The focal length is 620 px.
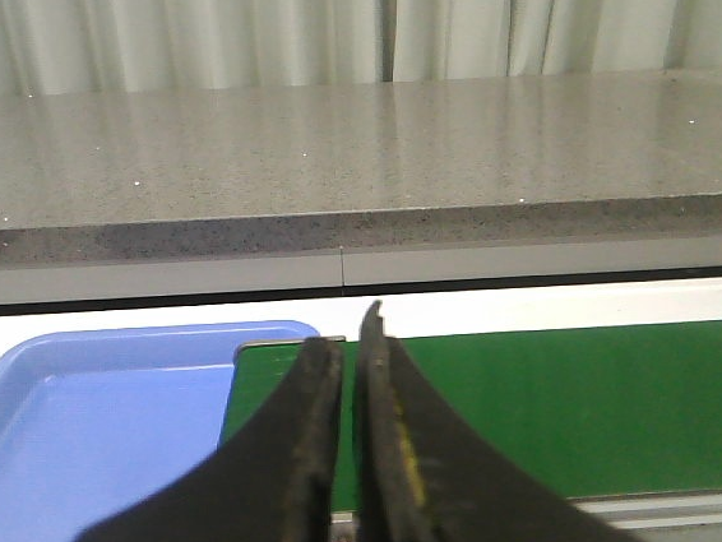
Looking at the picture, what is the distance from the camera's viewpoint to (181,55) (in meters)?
1.087

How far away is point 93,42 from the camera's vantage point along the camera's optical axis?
3.511 feet

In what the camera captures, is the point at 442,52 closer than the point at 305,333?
No

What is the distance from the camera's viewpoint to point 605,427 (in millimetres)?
367

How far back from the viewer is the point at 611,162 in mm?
704

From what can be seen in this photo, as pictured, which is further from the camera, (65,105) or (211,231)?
(65,105)

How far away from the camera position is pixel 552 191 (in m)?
0.629

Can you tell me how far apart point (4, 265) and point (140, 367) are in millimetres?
192

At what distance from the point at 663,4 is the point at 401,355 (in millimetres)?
1174

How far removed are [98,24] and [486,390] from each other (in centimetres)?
97.2

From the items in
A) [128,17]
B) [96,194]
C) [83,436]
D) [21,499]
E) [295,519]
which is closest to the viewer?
[295,519]

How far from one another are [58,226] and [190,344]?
184mm

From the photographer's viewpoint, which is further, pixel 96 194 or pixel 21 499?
pixel 96 194

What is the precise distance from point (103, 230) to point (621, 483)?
480 mm

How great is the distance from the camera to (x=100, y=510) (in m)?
0.411

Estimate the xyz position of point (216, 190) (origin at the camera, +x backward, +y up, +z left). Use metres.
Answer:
(-0.658, 0.085, 0.154)

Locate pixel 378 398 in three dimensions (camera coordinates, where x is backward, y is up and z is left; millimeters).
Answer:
(-93, -19, -2)

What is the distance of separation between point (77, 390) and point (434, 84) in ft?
2.659

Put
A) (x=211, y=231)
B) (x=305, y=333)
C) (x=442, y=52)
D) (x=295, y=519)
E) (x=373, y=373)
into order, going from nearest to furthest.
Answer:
(x=295, y=519) < (x=373, y=373) < (x=305, y=333) < (x=211, y=231) < (x=442, y=52)

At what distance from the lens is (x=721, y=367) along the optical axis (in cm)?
40.9

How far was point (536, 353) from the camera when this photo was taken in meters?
0.429

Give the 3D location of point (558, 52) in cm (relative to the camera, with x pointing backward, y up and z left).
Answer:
(-109.2, 38.5, -34.7)

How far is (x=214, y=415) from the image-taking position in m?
0.486
